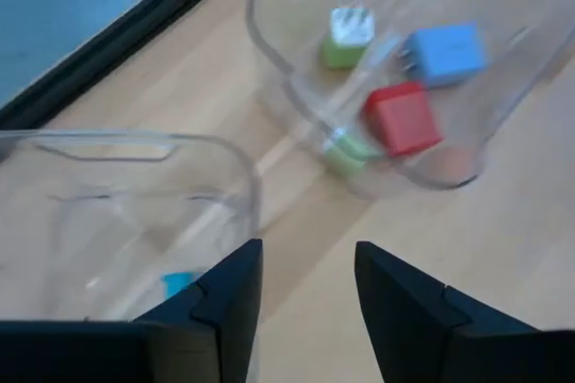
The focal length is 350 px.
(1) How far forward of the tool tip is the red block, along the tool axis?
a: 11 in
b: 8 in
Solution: b: 8 in
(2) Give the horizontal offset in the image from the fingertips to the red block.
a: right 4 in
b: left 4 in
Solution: a: right 4 in
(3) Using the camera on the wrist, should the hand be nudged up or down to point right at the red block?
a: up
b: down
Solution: a: up
